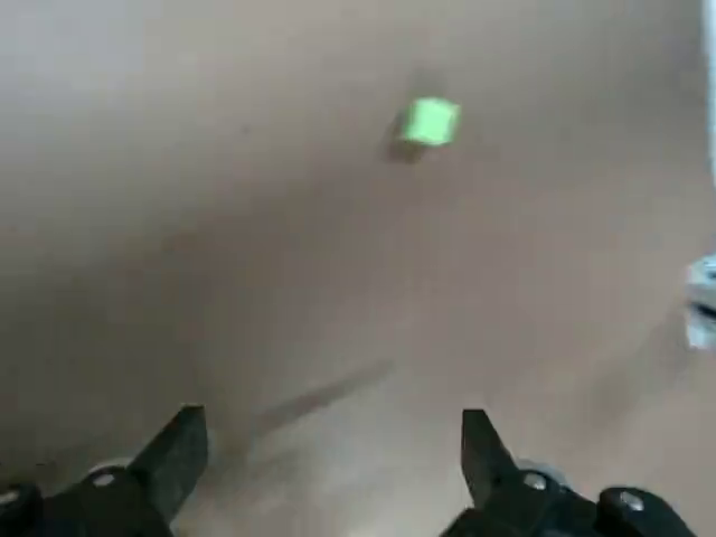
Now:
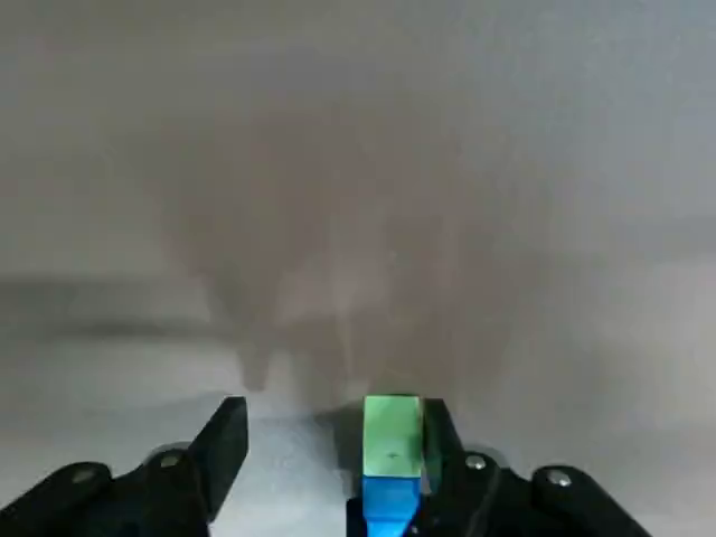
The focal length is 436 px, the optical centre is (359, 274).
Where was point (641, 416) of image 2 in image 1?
[294, 482]
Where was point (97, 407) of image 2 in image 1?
out of view
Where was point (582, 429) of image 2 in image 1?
[268, 500]
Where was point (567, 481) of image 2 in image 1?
on the gripper
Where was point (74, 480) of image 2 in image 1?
on the gripper
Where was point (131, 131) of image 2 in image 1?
out of view
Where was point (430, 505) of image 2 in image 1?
on the gripper
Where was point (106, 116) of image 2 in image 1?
out of view
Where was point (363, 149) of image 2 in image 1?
[82, 424]
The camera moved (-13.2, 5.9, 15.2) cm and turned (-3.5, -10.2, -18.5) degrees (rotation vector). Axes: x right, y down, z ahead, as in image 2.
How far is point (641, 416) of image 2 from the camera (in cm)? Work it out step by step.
Match in image 1: (294, 482)
Lens distortion: small
Corrected for the turn = (294, 482) rotated by (3.5, 10.2, 18.5) degrees = (316, 429)
Parallax in x = 316 − 641 = -325 px
Pixels from centre = 316 − 359 = -43 px
Depth = (focal length × move right − pixels from centre × move ahead) / parallax = (436 × (-13.2) − (-43) × 15.2) / (-325) = (-5755.2 − (-653.6)) / (-325) = -5101.6 / (-325) = 15.7 cm
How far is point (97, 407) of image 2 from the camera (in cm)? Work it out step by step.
Match in image 1: out of view, so can't triangulate
Estimated depth ≈ 16.2 cm
